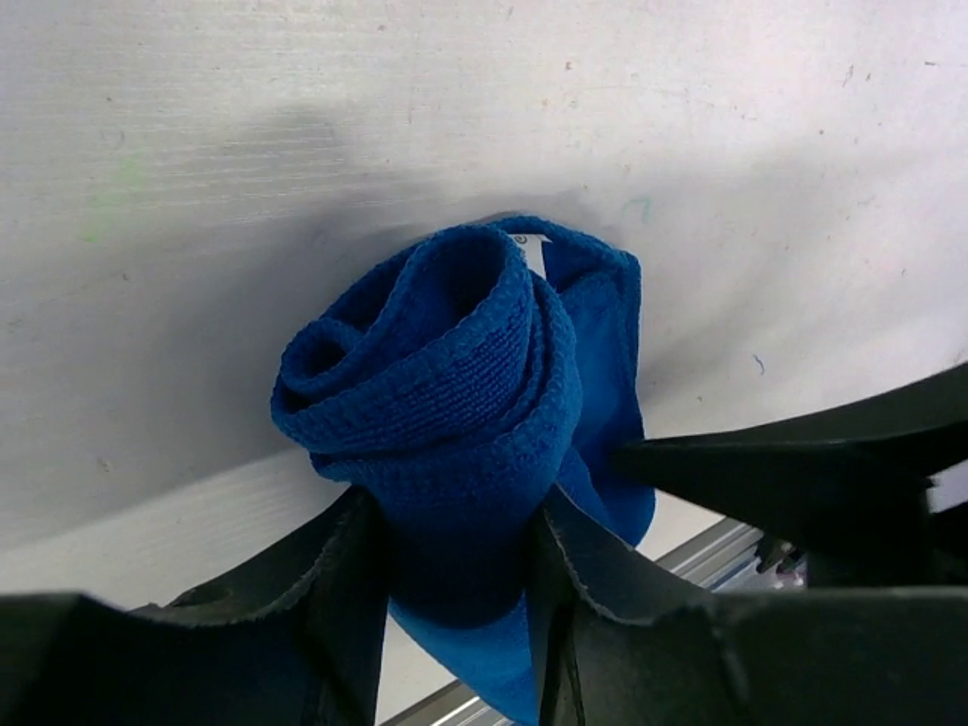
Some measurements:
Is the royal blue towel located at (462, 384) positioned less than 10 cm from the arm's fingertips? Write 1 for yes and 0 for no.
1
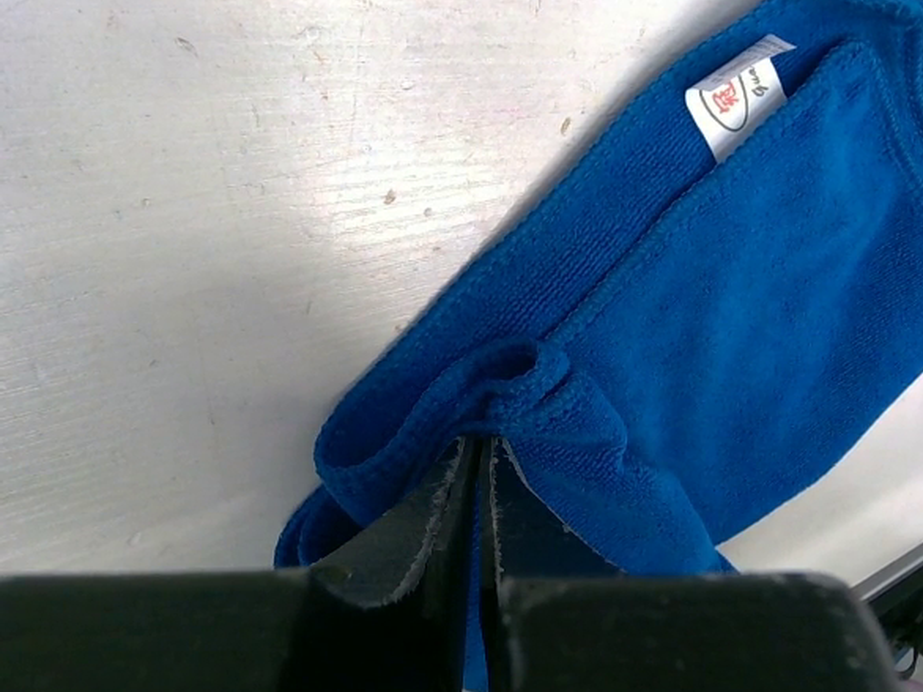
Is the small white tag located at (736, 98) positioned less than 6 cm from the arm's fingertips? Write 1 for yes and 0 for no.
0
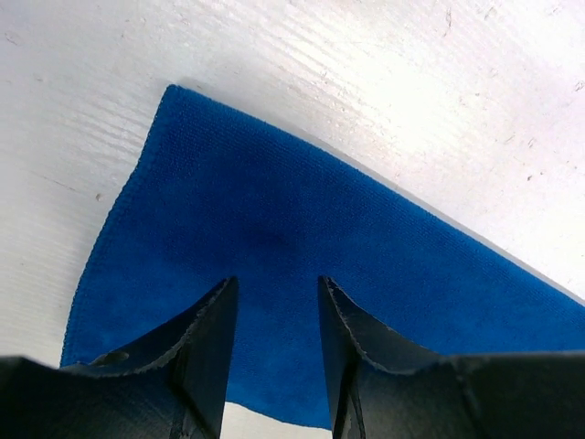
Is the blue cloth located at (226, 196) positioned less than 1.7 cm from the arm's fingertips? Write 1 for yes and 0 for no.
0
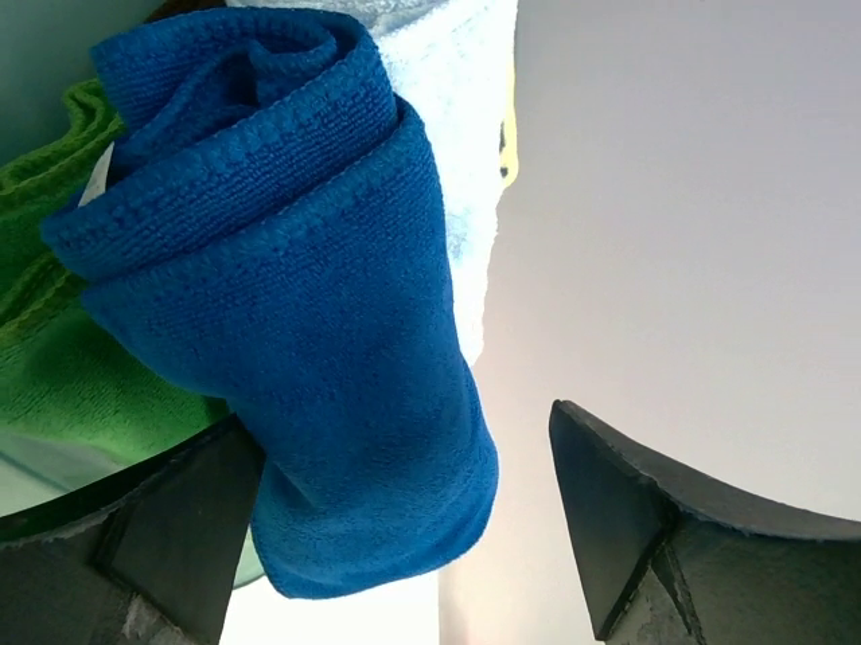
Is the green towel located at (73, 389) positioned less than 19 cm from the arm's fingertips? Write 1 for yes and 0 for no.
1
